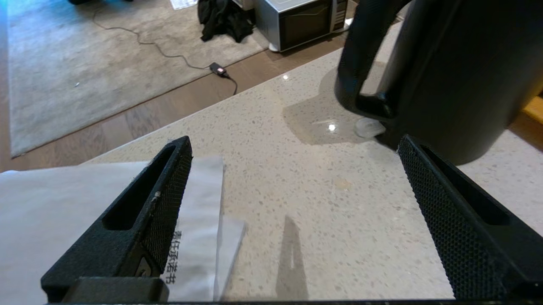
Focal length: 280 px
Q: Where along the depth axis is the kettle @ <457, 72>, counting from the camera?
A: 20.1 centimeters
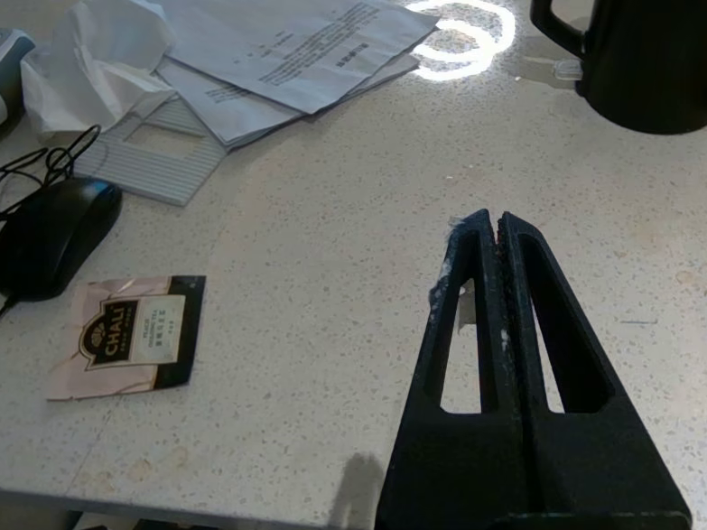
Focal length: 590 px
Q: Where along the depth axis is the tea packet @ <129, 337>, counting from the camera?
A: 43.3 centimeters
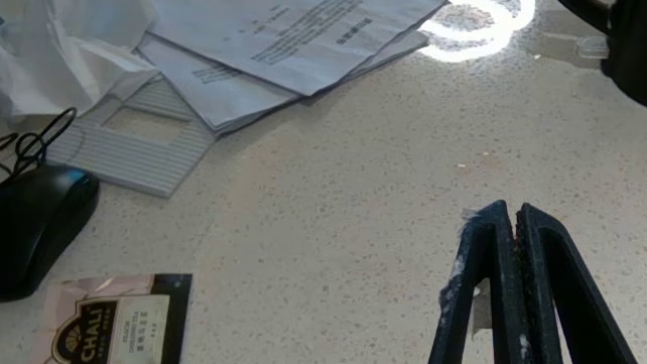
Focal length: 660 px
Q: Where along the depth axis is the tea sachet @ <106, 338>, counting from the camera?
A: 43.4 centimeters
